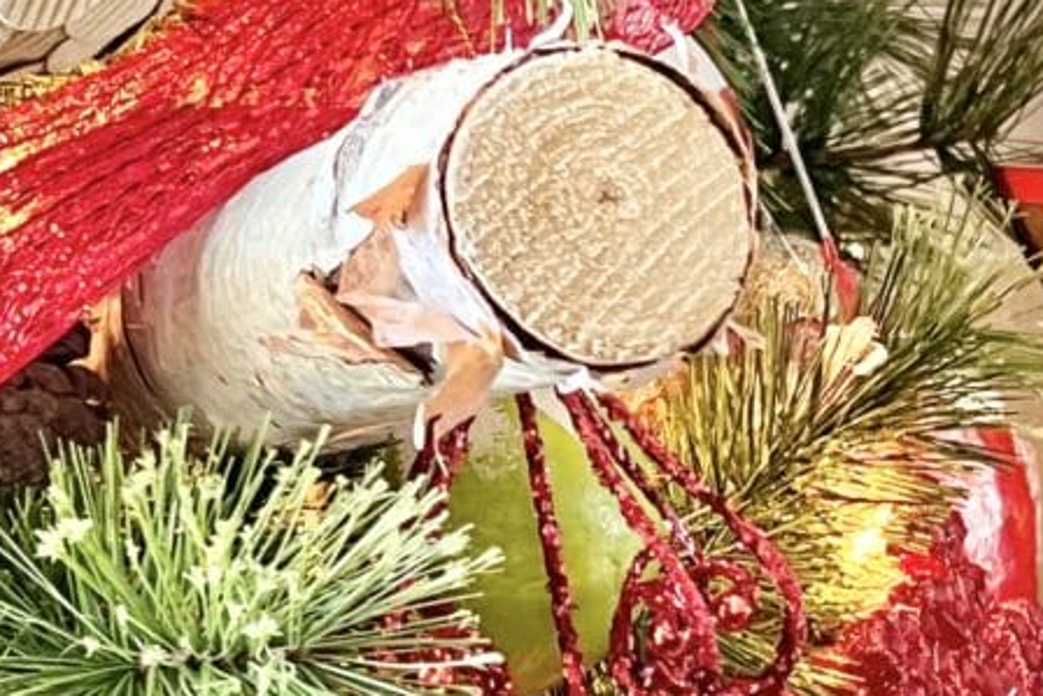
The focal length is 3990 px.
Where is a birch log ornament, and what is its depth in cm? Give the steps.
Pixel: (457, 250)
Edge pixels: (115, 368), (743, 150)
Span in the image = sqrt((743 - 115)**2 + (368 - 150)**2) = 665 px
True span ~ 12.3 cm
Distance from the camera = focal length * true span / span in the image = 3990 * 12.3 / 665 = 73.8 cm
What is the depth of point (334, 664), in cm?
73.4
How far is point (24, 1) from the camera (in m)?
0.72
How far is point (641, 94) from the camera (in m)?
0.73
